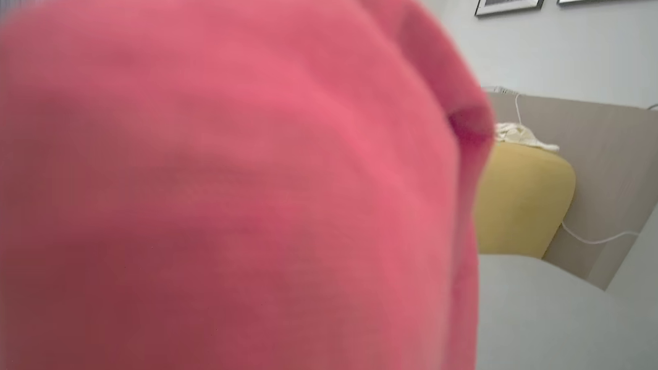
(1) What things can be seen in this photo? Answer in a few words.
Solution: Pink fabric, yellow cushion-like object, white cloth, cable, picture frames
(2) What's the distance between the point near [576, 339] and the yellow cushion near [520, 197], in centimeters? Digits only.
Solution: 59.0
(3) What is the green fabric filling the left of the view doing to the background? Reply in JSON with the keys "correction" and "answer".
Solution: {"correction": "The fabric is pink, not green.", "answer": "It blocks much of the background from view."}
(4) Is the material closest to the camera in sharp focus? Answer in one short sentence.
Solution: No, the closest material looks soft and blurry.
